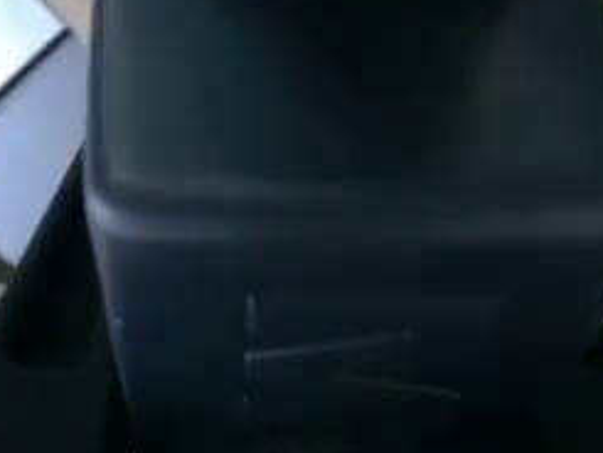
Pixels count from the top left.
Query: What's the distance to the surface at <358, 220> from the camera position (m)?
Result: Around 0.053 metres.
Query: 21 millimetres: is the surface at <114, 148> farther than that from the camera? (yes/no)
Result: Yes.
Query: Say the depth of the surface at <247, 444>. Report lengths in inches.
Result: I'd say 3.1 inches.
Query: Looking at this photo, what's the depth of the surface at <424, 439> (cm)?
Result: Estimated at 8.1 centimetres.
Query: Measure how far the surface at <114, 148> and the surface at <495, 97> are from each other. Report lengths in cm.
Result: About 2.6 centimetres, straight-line.
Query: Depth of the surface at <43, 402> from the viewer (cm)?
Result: Approximately 7.4 centimetres.
